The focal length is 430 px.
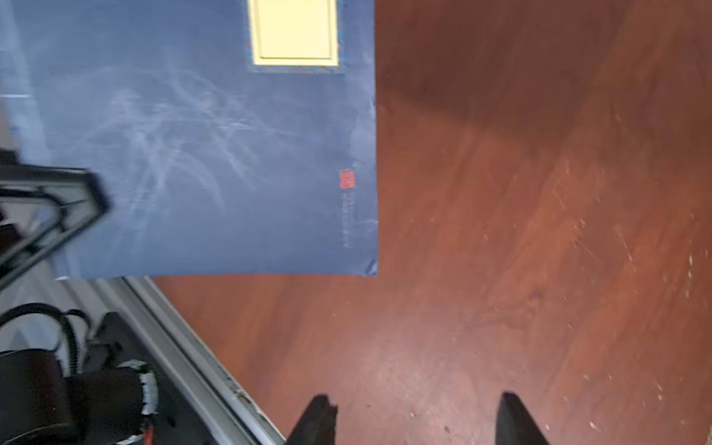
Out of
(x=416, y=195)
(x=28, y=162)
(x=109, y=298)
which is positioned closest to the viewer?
(x=28, y=162)

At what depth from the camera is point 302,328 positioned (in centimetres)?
39.8

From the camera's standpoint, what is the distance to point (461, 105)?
331mm

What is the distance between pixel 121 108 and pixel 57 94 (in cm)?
2.3

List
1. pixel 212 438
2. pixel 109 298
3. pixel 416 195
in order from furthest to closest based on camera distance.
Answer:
pixel 109 298, pixel 212 438, pixel 416 195

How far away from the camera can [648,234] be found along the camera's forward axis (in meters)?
0.248

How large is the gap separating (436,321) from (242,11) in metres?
0.242

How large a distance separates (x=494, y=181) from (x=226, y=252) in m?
0.200

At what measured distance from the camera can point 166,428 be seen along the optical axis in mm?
472

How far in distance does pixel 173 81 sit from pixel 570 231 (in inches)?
9.62

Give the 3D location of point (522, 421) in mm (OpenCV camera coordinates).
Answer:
(33, 36, 82)

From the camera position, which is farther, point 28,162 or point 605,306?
point 605,306

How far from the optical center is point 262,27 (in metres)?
0.157

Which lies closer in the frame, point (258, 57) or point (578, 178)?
point (258, 57)

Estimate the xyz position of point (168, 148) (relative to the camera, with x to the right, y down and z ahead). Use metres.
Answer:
(-0.071, -0.028, 0.180)

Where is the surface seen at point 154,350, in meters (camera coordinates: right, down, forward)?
(-0.200, 0.120, 0.496)

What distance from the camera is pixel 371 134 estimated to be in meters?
0.162

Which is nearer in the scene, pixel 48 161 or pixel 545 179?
pixel 48 161

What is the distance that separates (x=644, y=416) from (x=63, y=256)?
30.8cm

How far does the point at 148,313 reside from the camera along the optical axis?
516 millimetres

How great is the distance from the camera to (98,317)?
22.07 inches

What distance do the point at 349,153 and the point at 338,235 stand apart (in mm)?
32

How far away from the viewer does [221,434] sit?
434 mm
